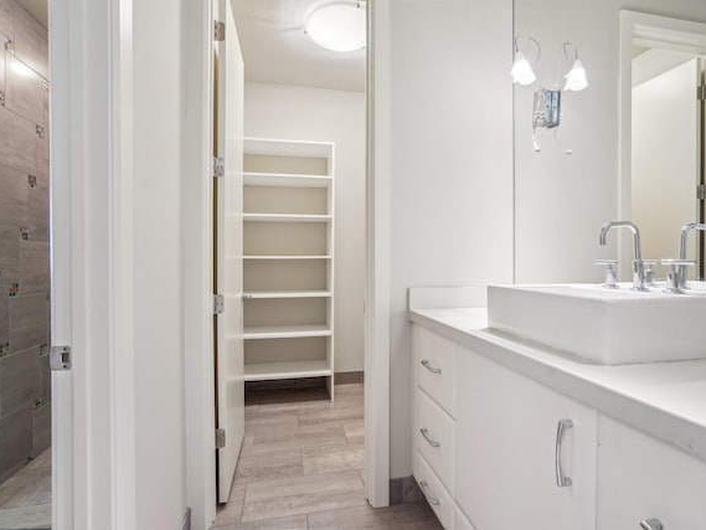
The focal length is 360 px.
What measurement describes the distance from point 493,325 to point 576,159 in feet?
2.23

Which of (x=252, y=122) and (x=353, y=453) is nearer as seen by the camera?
(x=353, y=453)

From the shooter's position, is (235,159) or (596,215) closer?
(596,215)

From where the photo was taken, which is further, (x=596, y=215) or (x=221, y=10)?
(x=221, y=10)

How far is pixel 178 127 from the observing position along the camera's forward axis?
4.33ft

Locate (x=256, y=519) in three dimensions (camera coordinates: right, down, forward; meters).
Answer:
(-0.39, 1.04, 1.49)

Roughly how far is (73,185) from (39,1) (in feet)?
2.69

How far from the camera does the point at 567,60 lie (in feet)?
4.13

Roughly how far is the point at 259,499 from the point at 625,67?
208 centimetres

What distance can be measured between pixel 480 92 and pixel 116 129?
56.4 inches

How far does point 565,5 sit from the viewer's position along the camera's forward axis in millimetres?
1245

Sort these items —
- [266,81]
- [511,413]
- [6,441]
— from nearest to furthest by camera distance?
[511,413]
[6,441]
[266,81]

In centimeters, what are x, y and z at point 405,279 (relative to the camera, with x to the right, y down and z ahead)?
(23, 6, 156)

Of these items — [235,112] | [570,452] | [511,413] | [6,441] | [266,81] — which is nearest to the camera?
[570,452]

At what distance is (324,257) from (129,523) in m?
2.10

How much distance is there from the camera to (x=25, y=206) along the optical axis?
1429mm

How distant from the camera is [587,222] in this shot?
1140 millimetres

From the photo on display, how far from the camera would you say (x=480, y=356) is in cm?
100

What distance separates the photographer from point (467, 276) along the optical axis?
62.1 inches

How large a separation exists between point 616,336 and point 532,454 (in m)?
0.31

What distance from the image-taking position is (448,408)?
3.92 feet

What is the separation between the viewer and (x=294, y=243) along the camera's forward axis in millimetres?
3026

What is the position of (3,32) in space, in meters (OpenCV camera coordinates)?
(-1.32, -0.88, 1.40)
